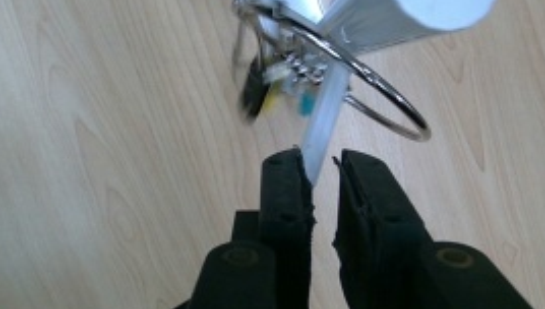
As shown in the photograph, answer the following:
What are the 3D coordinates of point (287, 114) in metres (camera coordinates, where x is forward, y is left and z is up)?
(0.339, -0.012, 0.030)

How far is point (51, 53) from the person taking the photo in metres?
0.329

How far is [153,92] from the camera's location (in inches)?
13.18

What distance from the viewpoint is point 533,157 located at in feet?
1.141

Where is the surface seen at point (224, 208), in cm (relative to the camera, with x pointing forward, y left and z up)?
(34.8, 3.7, -4.2)

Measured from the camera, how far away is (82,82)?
13.09 inches

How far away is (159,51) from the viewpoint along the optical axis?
0.331 meters

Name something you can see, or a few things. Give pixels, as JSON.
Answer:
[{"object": "thin white peg", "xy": [320, 122]}]

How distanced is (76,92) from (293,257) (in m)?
0.303

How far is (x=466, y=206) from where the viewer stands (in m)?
0.352

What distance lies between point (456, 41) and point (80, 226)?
32.4cm

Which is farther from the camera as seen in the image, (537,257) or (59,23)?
(537,257)

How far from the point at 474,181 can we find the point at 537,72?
0.320ft

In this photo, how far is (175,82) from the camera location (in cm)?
33.4

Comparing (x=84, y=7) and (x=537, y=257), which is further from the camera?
(x=537, y=257)

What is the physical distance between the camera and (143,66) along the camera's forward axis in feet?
1.089

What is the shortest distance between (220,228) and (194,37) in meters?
0.148
